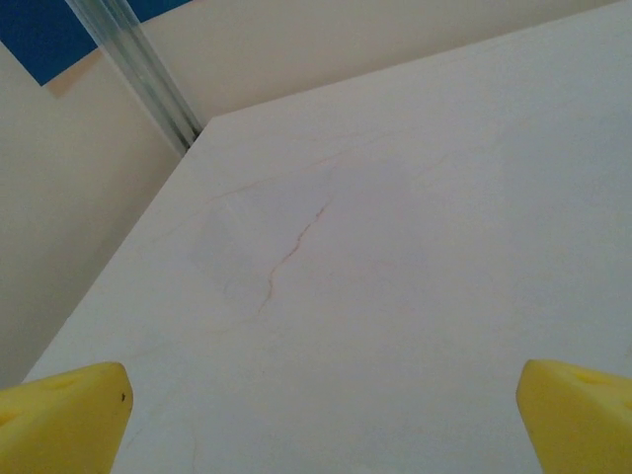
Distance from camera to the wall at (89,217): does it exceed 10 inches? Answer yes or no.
yes
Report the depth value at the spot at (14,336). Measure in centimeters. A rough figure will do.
32
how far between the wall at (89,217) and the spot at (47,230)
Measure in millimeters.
46
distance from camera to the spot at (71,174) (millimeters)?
390
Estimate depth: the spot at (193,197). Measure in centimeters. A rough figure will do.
38
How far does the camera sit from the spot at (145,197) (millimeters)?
475
